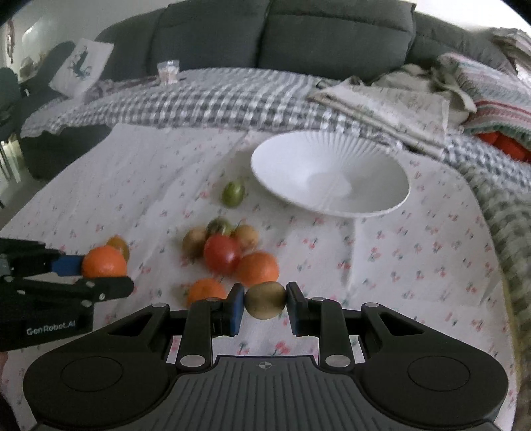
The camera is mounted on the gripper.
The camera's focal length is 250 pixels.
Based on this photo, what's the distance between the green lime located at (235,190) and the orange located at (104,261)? about 17.4 cm
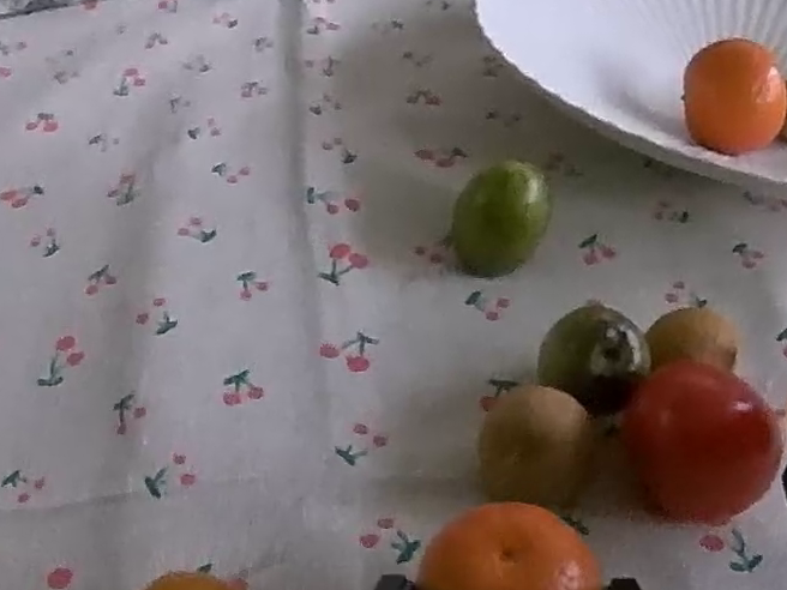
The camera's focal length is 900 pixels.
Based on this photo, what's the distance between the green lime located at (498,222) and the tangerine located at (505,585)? about 13.6 cm
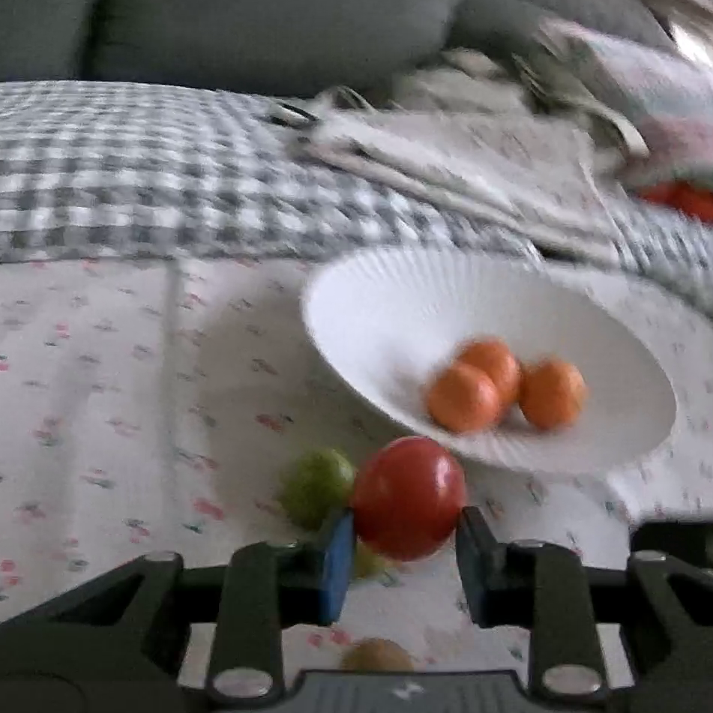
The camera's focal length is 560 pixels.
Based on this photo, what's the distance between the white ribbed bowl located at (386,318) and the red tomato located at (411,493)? about 19.6 cm
